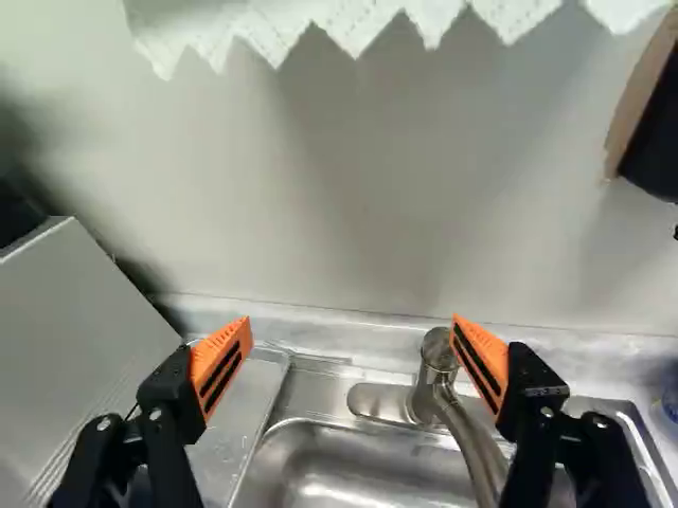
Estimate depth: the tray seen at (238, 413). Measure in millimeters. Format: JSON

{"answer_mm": 425}

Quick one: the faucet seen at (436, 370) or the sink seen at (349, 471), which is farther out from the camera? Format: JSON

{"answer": "sink"}

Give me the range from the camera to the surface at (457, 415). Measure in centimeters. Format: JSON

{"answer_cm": 24.6}

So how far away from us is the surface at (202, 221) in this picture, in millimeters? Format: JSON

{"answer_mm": 384}

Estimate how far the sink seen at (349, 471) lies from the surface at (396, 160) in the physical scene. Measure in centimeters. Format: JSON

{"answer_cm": 55.8}

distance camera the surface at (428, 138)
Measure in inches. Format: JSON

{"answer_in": 9.9}

